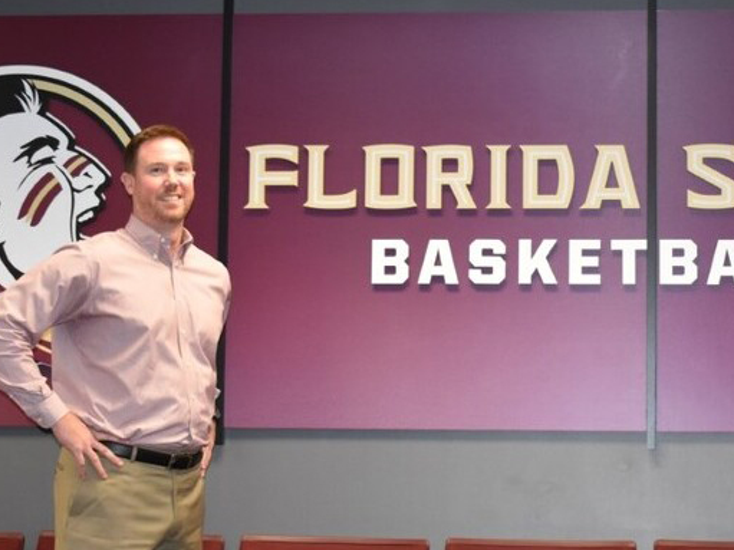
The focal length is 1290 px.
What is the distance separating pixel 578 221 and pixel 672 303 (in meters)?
0.49

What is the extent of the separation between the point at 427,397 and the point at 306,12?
5.41 ft

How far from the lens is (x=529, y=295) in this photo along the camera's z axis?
5.05 metres

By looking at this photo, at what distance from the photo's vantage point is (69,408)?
322 centimetres

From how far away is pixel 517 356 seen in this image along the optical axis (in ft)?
16.5

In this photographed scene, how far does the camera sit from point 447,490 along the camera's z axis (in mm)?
5036

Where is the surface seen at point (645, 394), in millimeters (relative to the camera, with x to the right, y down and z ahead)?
(1080, 463, 4925)

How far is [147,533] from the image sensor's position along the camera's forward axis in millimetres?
3222

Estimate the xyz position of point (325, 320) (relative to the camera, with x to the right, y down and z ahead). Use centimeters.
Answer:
(-16, 18, 515)

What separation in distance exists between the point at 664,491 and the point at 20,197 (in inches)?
111

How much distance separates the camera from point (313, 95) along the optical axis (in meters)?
5.25

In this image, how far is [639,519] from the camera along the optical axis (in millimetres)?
4906

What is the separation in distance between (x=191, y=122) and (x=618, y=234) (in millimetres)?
1777

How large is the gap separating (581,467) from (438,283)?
0.91 meters

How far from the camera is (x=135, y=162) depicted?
11.1 feet

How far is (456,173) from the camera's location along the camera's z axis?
5129 mm

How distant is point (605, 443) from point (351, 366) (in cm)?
104

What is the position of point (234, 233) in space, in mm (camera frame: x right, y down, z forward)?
(-529, -167, 5236)
